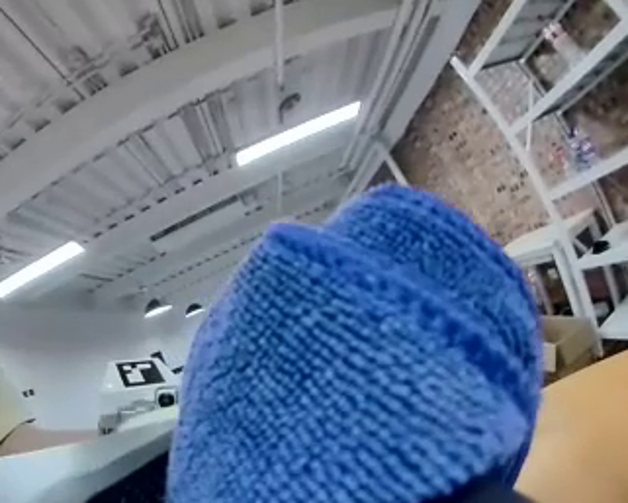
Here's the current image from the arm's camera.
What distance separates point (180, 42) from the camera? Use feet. 5.5 feet, roughly.
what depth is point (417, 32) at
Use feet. Around 7.3 feet.
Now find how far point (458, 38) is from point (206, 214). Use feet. They're about 10.9 feet apart.
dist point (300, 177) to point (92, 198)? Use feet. It's about 9.4 feet.
